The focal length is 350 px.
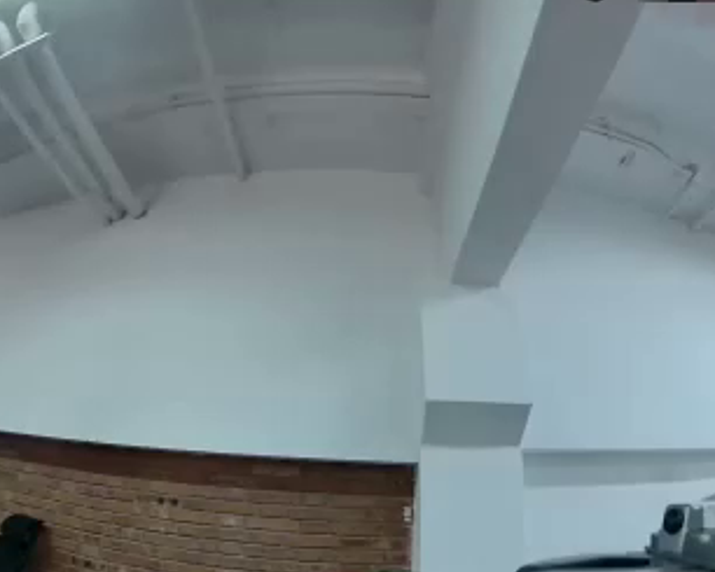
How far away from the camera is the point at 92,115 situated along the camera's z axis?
1867mm

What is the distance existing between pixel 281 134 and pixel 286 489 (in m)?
1.871

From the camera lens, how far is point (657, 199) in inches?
80.12

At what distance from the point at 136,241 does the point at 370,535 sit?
2.018 metres

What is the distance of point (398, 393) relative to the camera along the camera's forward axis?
139.4cm

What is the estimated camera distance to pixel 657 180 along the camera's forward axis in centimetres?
193.8

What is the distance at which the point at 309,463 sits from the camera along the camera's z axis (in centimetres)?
135.4

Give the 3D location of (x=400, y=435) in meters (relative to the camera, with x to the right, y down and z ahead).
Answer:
(0.170, 0.581, 1.289)

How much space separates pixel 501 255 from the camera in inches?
51.94

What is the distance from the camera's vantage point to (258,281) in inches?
68.58

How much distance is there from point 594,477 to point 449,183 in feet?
4.825

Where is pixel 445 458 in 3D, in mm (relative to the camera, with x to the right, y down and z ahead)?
(330, 631, 1174)

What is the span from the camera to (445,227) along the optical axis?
1603 mm

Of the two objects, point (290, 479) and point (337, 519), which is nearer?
point (337, 519)

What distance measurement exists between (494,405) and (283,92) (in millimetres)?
1823

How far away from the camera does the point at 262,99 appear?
6.174 ft

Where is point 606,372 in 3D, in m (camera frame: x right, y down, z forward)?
(1.170, 0.341, 1.412)

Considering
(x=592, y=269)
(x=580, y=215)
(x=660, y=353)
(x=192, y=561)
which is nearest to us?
(x=192, y=561)

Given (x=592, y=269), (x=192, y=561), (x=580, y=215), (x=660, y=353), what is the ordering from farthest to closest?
(x=580, y=215) → (x=592, y=269) → (x=660, y=353) → (x=192, y=561)

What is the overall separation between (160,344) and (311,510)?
104.7cm

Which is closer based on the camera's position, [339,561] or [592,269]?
[339,561]

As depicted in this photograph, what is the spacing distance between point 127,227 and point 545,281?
2390 mm

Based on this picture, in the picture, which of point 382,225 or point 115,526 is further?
point 382,225
